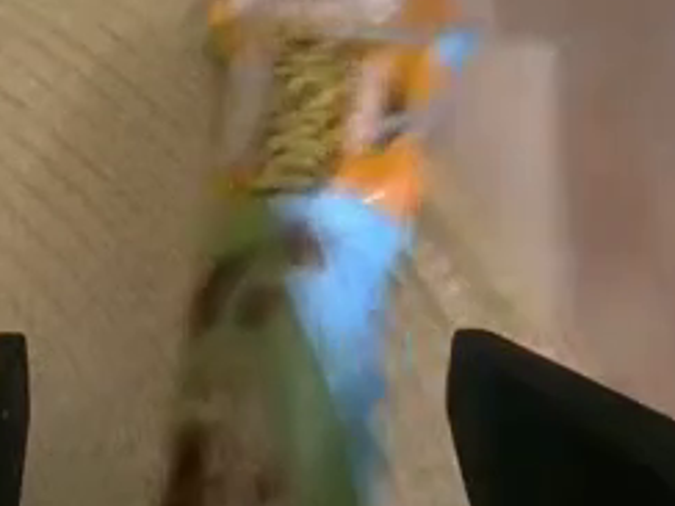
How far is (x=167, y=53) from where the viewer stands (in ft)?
0.501

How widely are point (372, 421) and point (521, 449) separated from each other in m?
0.025

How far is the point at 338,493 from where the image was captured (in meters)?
0.108

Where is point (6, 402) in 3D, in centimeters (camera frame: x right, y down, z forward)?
(-3.4, 1.5, 8.8)

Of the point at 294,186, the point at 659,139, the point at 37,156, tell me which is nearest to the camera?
the point at 294,186

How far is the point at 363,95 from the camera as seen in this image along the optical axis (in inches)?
5.09

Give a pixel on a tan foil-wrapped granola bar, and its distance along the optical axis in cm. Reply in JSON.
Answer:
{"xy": [319, 211], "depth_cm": 11.9}

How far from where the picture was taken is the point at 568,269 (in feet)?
0.511

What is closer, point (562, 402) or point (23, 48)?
point (562, 402)

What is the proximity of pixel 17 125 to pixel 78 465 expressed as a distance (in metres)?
0.057

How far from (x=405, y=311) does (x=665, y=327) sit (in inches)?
1.67

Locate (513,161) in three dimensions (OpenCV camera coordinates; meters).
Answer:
(0.029, -0.016, 0.161)

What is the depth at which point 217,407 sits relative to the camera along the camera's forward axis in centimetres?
11.1

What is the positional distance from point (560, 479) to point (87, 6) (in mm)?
112

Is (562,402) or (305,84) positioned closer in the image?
(562,402)

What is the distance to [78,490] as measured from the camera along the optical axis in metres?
0.126

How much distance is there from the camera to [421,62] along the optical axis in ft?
0.450

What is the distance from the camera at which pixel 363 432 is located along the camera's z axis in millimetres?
112
